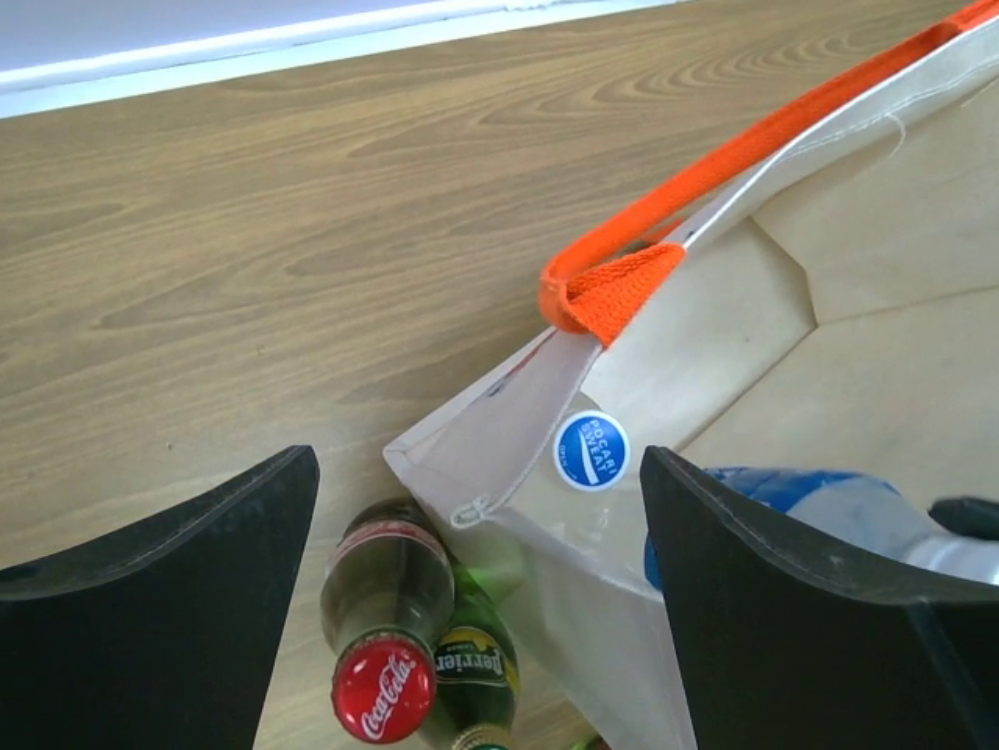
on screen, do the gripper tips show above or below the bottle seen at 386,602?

above

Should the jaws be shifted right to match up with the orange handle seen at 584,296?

yes

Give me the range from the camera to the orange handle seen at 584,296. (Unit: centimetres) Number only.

17.3

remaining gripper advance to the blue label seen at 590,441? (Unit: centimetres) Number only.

4.2

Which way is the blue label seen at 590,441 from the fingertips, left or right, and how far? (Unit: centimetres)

right by 3.7

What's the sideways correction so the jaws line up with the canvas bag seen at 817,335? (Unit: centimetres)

right by 24.1

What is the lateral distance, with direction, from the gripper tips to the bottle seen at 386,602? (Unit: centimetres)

left by 3.3

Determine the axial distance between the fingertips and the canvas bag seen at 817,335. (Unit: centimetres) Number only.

23.6

